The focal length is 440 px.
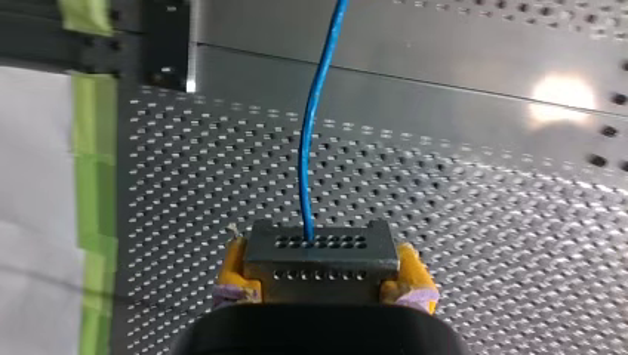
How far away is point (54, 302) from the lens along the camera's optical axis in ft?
1.93

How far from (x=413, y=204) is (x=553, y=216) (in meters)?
0.14

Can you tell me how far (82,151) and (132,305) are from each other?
200 millimetres

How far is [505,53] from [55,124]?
0.48 m

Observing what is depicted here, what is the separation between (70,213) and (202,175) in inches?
7.04

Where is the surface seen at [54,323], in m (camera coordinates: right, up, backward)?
(-0.349, -0.178, -0.597)

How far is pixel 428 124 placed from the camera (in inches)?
17.65

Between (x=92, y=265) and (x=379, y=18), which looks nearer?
(x=379, y=18)

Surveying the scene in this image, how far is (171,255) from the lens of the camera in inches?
21.06

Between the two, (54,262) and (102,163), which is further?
(54,262)

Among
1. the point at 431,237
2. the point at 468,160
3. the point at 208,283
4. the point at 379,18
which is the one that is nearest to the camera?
the point at 379,18

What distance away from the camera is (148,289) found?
554 mm

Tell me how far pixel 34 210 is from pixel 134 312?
174mm

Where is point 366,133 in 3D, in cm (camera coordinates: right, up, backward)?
(5.2, 5.8, -45.9)

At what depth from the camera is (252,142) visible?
47.9 centimetres

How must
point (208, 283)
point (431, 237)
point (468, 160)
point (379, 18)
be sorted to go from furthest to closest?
point (208, 283) → point (431, 237) → point (468, 160) → point (379, 18)

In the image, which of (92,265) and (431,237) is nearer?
(431,237)

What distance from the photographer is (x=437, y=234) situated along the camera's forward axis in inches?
18.93

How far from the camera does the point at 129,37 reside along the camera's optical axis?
18.21 inches

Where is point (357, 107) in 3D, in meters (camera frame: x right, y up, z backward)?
(0.043, 0.084, -0.453)

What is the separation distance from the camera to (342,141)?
18.31 inches

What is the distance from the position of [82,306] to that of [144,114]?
10.81 inches

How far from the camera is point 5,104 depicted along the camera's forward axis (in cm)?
50.6
